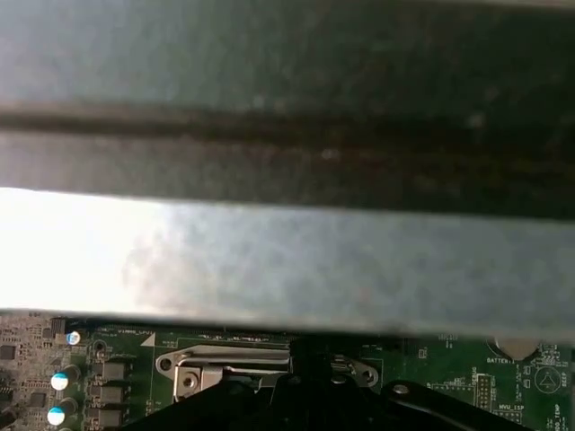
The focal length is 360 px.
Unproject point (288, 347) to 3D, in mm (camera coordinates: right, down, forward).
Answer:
(2, 59, 164)

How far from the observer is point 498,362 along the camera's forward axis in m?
0.166

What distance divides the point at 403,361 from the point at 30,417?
6.87 inches

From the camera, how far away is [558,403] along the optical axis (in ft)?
0.540

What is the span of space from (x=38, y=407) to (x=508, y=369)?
0.719ft

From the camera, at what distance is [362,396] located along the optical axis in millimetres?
93

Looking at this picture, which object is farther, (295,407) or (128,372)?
(128,372)

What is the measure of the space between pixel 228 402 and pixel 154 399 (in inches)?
3.95

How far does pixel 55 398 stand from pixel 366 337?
0.481ft

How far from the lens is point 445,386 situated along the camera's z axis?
16.5cm

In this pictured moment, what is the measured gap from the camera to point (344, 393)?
0.316 ft

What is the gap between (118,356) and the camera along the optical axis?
16.5cm

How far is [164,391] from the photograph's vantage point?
164 millimetres

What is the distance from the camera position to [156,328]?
0.544 ft

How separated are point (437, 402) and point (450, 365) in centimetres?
9.5

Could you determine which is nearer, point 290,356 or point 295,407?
point 295,407

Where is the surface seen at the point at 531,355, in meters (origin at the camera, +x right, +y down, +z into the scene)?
(0.116, 0.064, 0.166)

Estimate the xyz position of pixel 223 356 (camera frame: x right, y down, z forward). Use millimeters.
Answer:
(-28, 63, 163)

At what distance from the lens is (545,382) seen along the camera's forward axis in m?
0.165

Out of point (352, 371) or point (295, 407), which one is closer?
point (295, 407)
